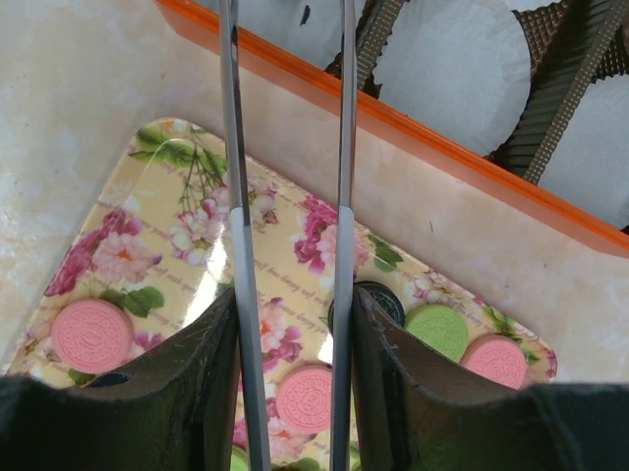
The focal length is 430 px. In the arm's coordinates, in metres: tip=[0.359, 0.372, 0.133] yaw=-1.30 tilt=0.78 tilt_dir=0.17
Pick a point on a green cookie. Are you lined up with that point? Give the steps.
Green cookie: pixel (435, 324)
Where the gripper would land if it went straight down: (283, 256)
Error right in the picture ≈ 0.095 m
Error up in the picture ≈ -0.044 m
Picture right, in the arm's axes = (cos(yaw), sin(yaw)) = (cos(-1.30), sin(-1.30)) = (0.267, -0.964)
Picture up, in the arm's axes = (-sin(yaw), cos(yaw)) = (0.964, 0.267)
Move = error right · picture right + error up · picture up = 0.095 · (0.267, -0.964) + (-0.044) · (0.964, 0.267) = (-0.017, -0.103) m
New position = tip + move = (0.359, 0.372) + (-0.017, -0.103) = (0.342, 0.269) m
Length of the move = √((-0.017)² + (-0.103)²) = 0.104 m
Lined up (within 0.02 m)? 0.104 ≥ 0.02, so no
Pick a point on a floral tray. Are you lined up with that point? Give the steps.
Floral tray: pixel (148, 254)
Where the gripper would land if it went straight down: (283, 256)
Error right in the picture ≈ -0.079 m
Error up in the picture ≈ 0.001 m
Picture right, in the arm's axes = (cos(yaw), sin(yaw)) = (cos(-1.30), sin(-1.30)) = (0.267, -0.964)
Picture up, in the arm's axes = (-sin(yaw), cos(yaw)) = (0.964, 0.267)
Move = error right · picture right + error up · picture up = -0.079 · (0.267, -0.964) + 0.001 · (0.964, 0.267) = (-0.020, 0.076) m
New position = tip + move = (0.359, 0.372) + (-0.020, 0.076) = (0.339, 0.448) m
Length of the move = √((-0.020)² + 0.076²) = 0.079 m
Lined up (within 0.02 m)? 0.079 ≥ 0.02, so no
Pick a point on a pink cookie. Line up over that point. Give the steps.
Pink cookie: pixel (90, 326)
Where the gripper would land if it went straight down: (283, 256)
Error right in the picture ≈ -0.111 m
Error up in the picture ≈ -0.040 m
Picture right, in the arm's axes = (cos(yaw), sin(yaw)) = (cos(-1.30), sin(-1.30)) = (0.267, -0.964)
Picture up, in the arm's axes = (-sin(yaw), cos(yaw)) = (0.964, 0.267)
Move = error right · picture right + error up · picture up = -0.111 · (0.267, -0.964) + (-0.040) · (0.964, 0.267) = (-0.068, 0.096) m
New position = tip + move = (0.359, 0.372) + (-0.068, 0.096) = (0.291, 0.468) m
Length of the move = √((-0.068)² + 0.096²) = 0.118 m
Lined up before the move (within 0.02 m)? 0.118 ≥ 0.02, so no
